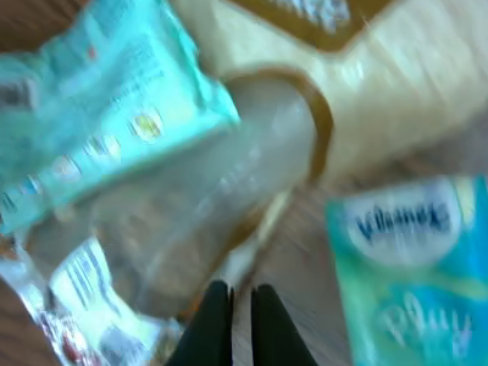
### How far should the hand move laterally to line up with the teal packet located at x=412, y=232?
Right: 4.9 centimeters

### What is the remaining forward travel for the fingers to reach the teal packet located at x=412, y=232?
About 3.0 centimeters

